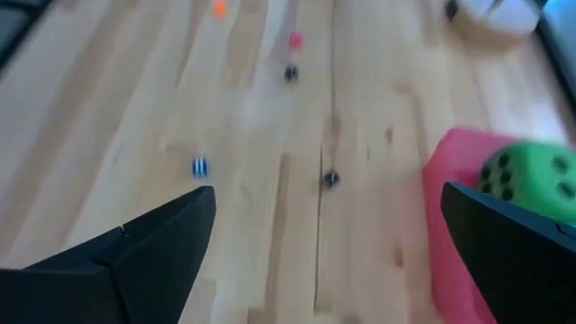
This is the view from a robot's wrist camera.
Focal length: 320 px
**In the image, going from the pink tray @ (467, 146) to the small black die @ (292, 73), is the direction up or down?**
Up

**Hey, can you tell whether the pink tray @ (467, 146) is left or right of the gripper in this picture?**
Right

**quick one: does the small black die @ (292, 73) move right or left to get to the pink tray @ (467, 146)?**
Right

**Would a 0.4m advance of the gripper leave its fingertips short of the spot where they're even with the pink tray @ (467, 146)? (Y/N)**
N

